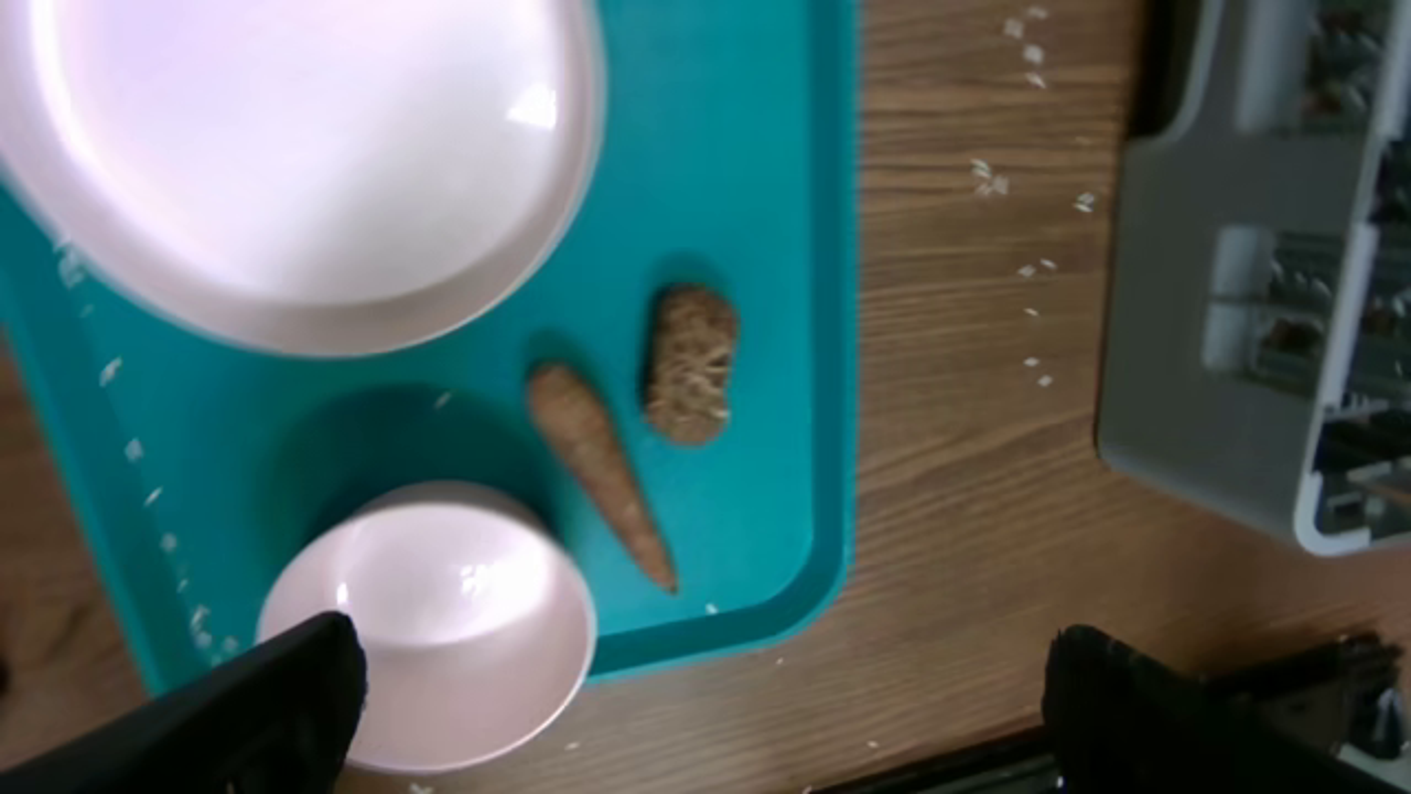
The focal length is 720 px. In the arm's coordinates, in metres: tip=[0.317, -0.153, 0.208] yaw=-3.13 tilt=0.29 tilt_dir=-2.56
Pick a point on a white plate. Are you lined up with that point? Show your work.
White plate: pixel (305, 162)
Spot straight below the gripper: (579, 329)
Gap right in the picture ≈ -0.093 m
Gap up in the picture ≈ 0.064 m
Picture right, in the arm's axes = (cos(yaw), sin(yaw)) = (cos(-3.13), sin(-3.13)) = (-1.000, -0.012)
Picture up, in the arm's axes = (-sin(yaw), cos(yaw)) = (0.012, -1.000)
Move = gap right × picture right + gap up × picture up = -0.093 × (-1.000, -0.012) + 0.064 × (0.012, -1.000) = (0.094, -0.063) m
New position = tip + move = (0.317, -0.153) + (0.094, -0.063) = (0.411, -0.216) m
Length of the move = √(0.094² + (-0.063)²) = 0.113 m
Lined up (within 0.02 m)? 0.113 ≥ 0.02, so no
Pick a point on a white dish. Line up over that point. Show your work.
White dish: pixel (457, 587)
Spot straight below the gripper: (579, 329)
Gap right in the picture ≈ -0.056 m
Gap up in the picture ≈ -0.108 m
Picture right, in the arm's axes = (cos(yaw), sin(yaw)) = (cos(-3.13), sin(-3.13)) = (-1.000, -0.012)
Picture up, in the arm's axes = (-sin(yaw), cos(yaw)) = (0.012, -1.000)
Move = gap right × picture right + gap up × picture up = -0.056 × (-1.000, -0.012) + (-0.108) × (0.012, -1.000) = (0.055, 0.109) m
New position = tip + move = (0.317, -0.153) + (0.055, 0.109) = (0.372, -0.044) m
Length of the move = √(0.055² + 0.109²) = 0.122 m
Lined up already (within 0.02 m)? 0.122 ≥ 0.02, so no
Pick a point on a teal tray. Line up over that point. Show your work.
Teal tray: pixel (228, 444)
Spot straight below the gripper: (579, 329)
Gap right in the picture ≈ -0.136 m
Gap up in the picture ≈ -0.040 m
Picture right, in the arm's axes = (cos(yaw), sin(yaw)) = (cos(-3.13), sin(-3.13)) = (-1.000, -0.012)
Picture up, in the arm's axes = (-sin(yaw), cos(yaw)) = (0.012, -1.000)
Move = gap right × picture right + gap up × picture up = -0.136 × (-1.000, -0.012) + (-0.040) × (0.012, -1.000) = (0.136, 0.042) m
New position = tip + move = (0.317, -0.153) + (0.136, 0.042) = (0.453, -0.111) m
Length of the move = √(0.136² + 0.042²) = 0.142 m
Lined up already (within 0.02 m)? 0.142 ≥ 0.02, so no
